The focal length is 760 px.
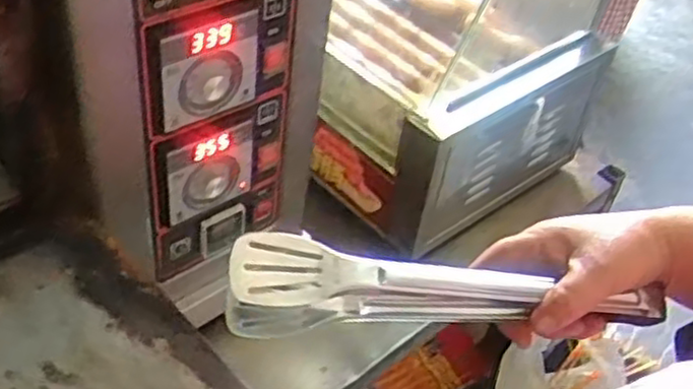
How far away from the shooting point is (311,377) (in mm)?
827

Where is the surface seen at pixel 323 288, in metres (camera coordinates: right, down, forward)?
(-0.013, 0.056, 0.446)

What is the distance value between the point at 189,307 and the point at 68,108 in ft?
0.967

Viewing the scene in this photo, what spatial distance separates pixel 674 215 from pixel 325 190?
0.618m

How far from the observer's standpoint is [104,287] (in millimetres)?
586

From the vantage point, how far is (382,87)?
87.9 centimetres

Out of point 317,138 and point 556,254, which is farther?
point 317,138

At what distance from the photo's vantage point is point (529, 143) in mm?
1004

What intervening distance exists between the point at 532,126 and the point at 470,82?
4.84 inches

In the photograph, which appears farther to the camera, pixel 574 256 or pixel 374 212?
pixel 374 212

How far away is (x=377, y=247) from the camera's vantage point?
3.641 ft

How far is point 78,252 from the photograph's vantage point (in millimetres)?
605

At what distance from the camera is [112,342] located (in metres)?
0.552

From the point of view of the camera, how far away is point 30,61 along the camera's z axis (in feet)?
1.859

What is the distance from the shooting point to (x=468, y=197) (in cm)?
98.5

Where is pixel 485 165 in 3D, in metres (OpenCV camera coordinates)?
(0.174, -0.037, 0.958)

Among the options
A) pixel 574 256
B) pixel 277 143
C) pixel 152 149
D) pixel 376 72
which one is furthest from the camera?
pixel 376 72

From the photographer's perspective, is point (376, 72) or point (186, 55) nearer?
point (186, 55)

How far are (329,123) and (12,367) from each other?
0.549m

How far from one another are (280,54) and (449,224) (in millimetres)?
417

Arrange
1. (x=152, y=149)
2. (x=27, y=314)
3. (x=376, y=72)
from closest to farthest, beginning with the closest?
1. (x=27, y=314)
2. (x=152, y=149)
3. (x=376, y=72)

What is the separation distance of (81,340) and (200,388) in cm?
9.6

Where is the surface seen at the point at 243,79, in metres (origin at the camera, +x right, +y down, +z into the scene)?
(-0.088, -0.098, 0.648)
